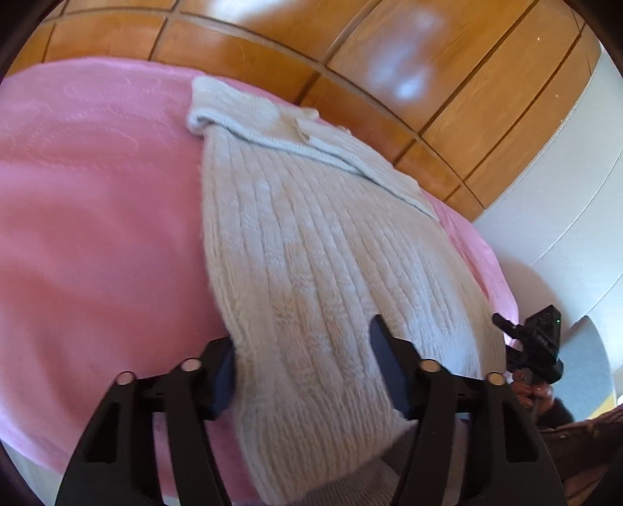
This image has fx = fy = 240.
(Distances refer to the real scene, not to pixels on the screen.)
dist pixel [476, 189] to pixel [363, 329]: 1130 mm
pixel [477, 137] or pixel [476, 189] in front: pixel [477, 137]
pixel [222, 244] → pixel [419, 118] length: 748 mm
